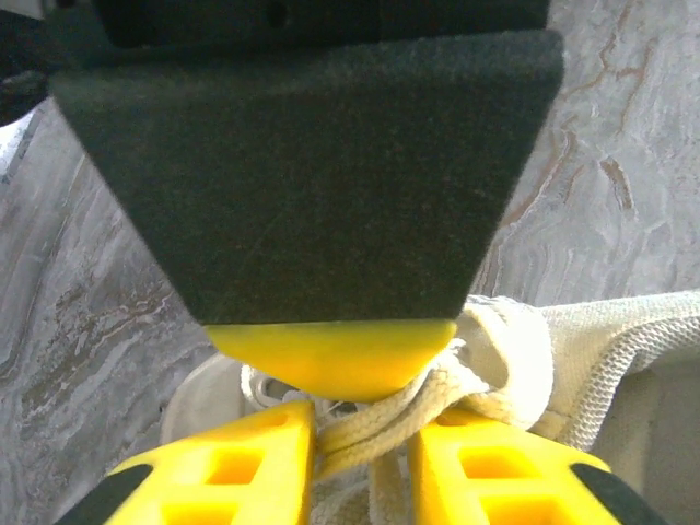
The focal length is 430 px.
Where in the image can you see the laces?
(498, 350)

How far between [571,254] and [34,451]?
33.0 cm

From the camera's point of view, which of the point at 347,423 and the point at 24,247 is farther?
the point at 24,247

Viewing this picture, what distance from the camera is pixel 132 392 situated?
0.25 meters

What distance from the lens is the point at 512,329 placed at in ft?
0.30

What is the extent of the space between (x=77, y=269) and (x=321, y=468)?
1.003 ft

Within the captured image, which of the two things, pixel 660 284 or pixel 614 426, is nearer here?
pixel 614 426

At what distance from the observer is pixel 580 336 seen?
91mm

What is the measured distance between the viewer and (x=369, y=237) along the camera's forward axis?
0.173 feet

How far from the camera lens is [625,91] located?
0.590 ft

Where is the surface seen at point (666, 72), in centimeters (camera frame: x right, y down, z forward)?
(12.8, -7.8, 17.5)

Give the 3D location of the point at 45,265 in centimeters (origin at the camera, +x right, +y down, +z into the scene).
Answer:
(-24.6, 0.2, 33.7)

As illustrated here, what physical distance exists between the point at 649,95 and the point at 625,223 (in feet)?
0.19

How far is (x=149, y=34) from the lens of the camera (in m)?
0.05

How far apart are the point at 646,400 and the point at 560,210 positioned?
3.89 inches

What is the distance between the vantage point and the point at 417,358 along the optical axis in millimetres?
62

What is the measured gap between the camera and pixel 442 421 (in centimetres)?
8.0

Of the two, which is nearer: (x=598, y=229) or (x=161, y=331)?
(x=598, y=229)
